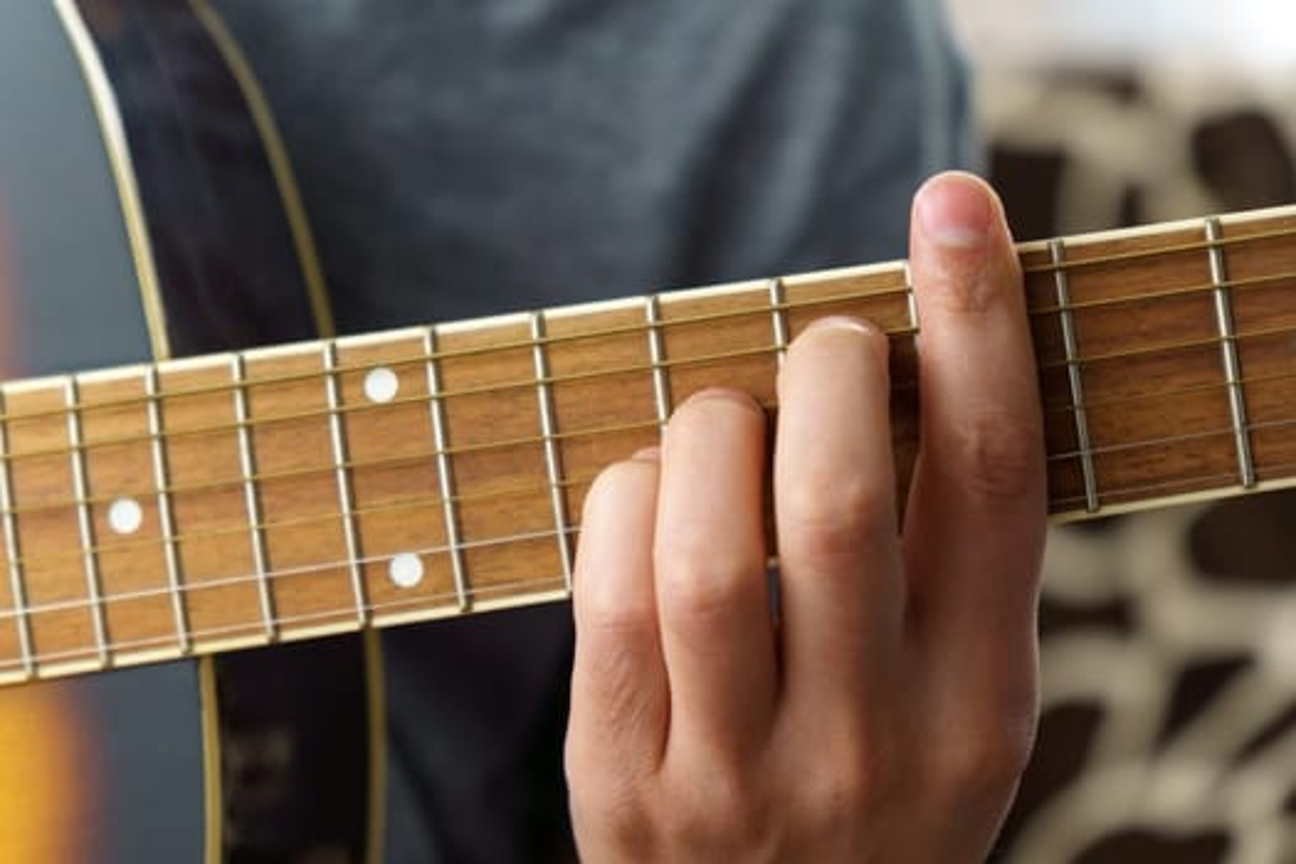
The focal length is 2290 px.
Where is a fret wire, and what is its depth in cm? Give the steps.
Position in the image: (253, 494)
Opposite edges: (235, 354), (270, 640)
Size in pixels = √((270 - 235)² + (640 - 354)²) = 288 px
True size ≈ 5.3 cm
Distance = focal length × true size / size in pixels = 2290 × 5.3 / 288 = 42.1 cm
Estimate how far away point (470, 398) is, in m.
0.412
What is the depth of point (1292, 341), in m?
0.400
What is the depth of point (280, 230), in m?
0.486
